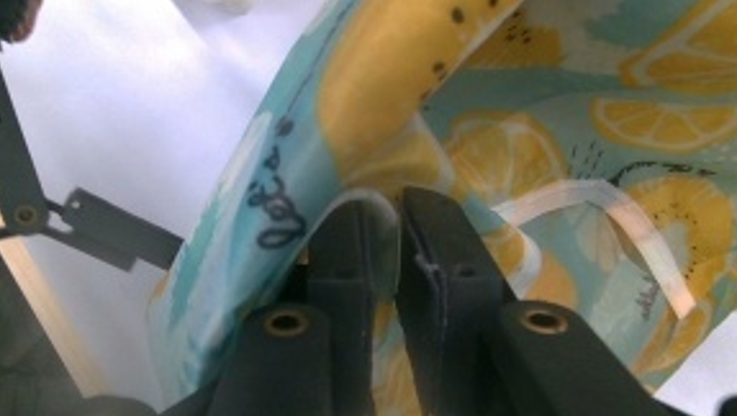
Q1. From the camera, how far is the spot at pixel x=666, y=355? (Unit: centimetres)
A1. 22.3 cm

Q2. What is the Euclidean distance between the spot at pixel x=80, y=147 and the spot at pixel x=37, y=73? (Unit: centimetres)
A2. 5.5 cm

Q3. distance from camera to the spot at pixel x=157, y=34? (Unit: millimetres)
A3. 321 mm

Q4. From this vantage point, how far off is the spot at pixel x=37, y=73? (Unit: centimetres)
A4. 32.1 cm

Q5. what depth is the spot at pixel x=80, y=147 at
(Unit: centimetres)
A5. 31.6 cm

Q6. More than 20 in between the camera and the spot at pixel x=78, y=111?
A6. no

